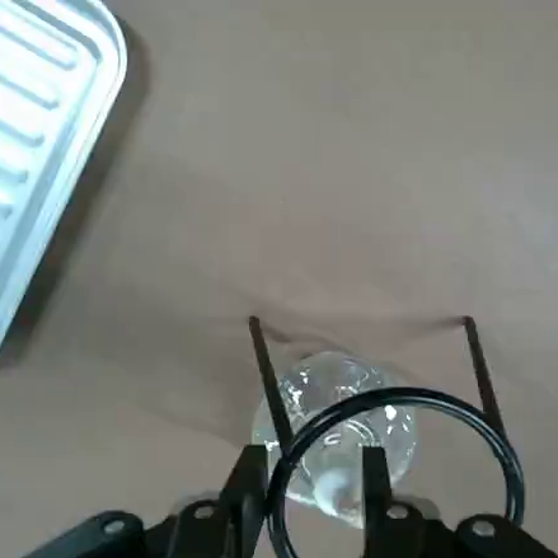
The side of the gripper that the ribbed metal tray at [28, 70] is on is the left.
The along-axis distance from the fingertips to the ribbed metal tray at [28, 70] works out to 9.2 cm.
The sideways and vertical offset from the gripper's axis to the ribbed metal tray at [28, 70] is 14.1 cm left and 15.4 cm up.
